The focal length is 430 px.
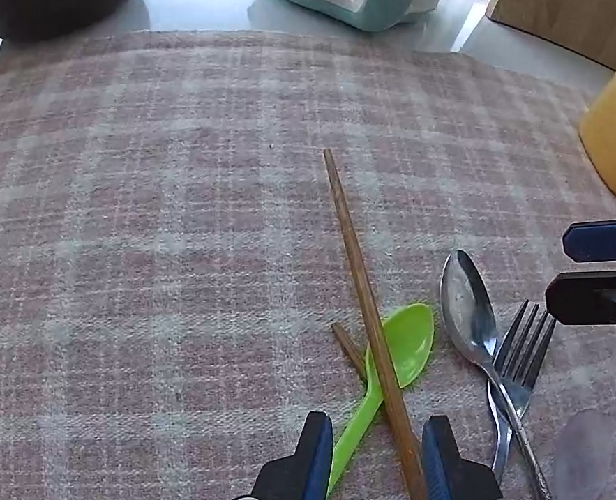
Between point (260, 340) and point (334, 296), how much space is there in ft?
0.124

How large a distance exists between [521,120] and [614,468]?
0.250 m

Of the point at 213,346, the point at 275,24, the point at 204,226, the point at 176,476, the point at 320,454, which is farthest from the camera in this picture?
the point at 275,24

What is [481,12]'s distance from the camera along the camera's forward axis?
1.355 ft

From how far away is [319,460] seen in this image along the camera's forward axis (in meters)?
0.092

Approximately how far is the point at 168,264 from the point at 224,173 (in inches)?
2.23

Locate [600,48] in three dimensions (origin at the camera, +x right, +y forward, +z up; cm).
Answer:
(35.6, 41.8, 28.2)

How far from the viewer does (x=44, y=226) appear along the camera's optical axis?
0.593 feet

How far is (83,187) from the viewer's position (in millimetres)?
195

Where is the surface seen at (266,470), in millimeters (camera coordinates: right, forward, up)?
(-11, 89, -50)

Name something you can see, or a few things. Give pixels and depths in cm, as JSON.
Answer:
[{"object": "green plastic spoon", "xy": [401, 337], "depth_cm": 17.0}, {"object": "checked cloth", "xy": [93, 226], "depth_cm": 18.4}, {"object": "long wooden chopstick", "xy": [365, 311], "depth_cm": 17.7}]

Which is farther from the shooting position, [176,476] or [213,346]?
[213,346]

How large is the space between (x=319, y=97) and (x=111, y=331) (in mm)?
178

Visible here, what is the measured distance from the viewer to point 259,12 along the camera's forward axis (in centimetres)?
31.2

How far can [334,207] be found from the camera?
0.684 ft

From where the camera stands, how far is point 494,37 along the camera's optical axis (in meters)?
0.376

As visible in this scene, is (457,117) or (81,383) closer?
(81,383)

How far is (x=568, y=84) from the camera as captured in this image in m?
0.362
